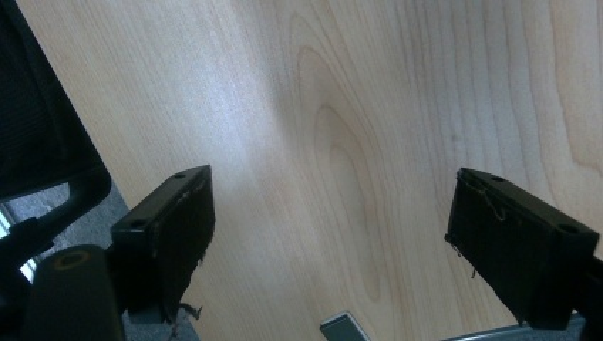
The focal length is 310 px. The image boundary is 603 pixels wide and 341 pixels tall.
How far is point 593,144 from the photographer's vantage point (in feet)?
0.52

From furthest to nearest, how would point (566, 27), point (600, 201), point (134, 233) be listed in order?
point (600, 201) → point (566, 27) → point (134, 233)

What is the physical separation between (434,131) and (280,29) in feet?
0.30

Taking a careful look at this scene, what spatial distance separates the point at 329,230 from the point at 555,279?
121mm

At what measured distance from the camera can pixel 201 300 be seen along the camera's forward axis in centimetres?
19.7

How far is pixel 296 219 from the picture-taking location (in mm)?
177

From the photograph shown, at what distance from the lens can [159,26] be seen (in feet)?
0.49

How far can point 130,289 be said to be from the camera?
0.07 m

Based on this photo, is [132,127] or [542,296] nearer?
[542,296]

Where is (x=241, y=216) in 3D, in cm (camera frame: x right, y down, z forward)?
(-3.4, 2.7, 17.8)

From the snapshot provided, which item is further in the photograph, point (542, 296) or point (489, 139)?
point (489, 139)

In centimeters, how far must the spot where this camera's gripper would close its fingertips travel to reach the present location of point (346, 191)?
6.1

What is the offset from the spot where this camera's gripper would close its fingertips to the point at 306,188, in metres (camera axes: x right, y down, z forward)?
(-0.006, 0.003, 0.059)

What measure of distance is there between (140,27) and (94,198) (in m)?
0.35

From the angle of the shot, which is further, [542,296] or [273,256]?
[273,256]

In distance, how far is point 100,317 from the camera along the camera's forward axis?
0.05 metres

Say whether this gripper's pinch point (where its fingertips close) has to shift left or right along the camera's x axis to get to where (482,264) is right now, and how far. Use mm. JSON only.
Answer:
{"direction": "right", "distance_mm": 41}

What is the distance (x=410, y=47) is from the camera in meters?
0.15

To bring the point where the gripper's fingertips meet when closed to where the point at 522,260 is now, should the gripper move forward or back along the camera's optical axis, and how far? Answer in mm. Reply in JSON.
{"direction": "back", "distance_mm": 42}

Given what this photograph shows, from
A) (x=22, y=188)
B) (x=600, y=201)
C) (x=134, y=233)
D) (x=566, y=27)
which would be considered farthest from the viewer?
(x=22, y=188)

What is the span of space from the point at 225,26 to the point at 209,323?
180 mm

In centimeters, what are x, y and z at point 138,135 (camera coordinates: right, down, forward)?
(-8.7, -1.9, 16.5)

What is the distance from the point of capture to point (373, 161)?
0.541 feet

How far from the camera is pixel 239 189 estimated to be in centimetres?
17.3

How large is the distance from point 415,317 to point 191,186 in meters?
0.18

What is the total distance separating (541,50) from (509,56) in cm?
1.4

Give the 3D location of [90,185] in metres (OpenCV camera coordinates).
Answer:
(-0.284, 0.021, 0.414)
